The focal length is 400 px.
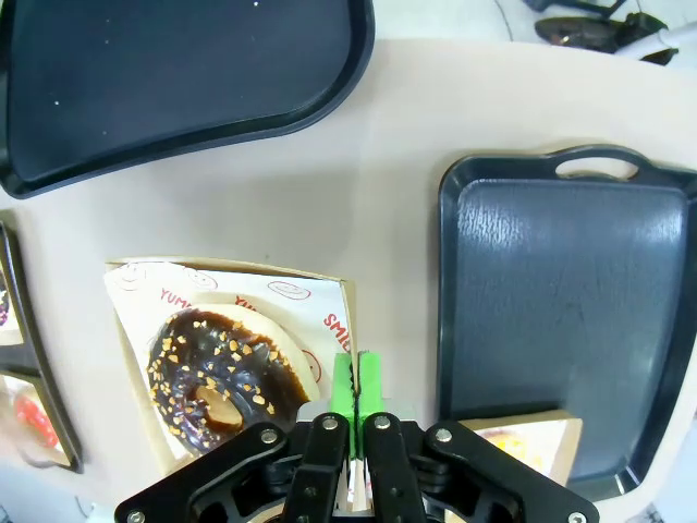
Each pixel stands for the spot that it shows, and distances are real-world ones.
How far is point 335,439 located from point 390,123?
0.262 m

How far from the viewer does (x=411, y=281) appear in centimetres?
33.4

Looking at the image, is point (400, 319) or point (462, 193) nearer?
point (462, 193)

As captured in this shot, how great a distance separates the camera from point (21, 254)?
0.370 m

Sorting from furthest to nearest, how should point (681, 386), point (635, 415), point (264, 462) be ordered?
point (635, 415)
point (681, 386)
point (264, 462)

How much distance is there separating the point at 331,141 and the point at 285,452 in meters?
0.262

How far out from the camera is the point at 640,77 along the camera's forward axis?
26.1 centimetres

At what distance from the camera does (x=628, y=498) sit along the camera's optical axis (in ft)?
1.293

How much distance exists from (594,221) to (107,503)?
2.549 ft

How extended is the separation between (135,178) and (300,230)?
0.171 m

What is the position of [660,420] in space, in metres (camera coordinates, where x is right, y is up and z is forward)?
(0.354, -0.172, 0.334)

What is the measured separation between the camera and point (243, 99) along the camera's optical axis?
0.299m

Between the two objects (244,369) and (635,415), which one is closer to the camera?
(244,369)

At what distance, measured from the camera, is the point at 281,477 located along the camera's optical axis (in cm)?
9.2

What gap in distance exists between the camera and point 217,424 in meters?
0.146

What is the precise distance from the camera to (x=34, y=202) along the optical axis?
0.349 meters

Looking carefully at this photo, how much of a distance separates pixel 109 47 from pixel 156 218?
185mm

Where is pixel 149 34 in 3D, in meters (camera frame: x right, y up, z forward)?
(-0.190, 0.220, 0.287)

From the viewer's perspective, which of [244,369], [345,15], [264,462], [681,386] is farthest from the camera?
[681,386]

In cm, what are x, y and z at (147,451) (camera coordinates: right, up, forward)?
(-26.8, -23.4, 42.8)

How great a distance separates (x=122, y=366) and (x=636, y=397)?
58.2 cm

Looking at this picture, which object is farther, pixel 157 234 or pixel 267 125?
pixel 157 234

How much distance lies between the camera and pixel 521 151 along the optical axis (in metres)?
0.295
